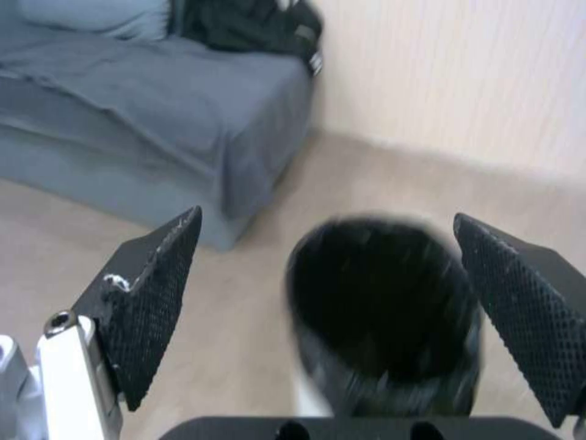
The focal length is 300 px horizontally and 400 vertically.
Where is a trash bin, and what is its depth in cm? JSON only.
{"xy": [363, 274], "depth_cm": 49.2}
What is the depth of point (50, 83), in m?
0.721
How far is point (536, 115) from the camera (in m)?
1.093
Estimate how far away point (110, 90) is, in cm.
70.1
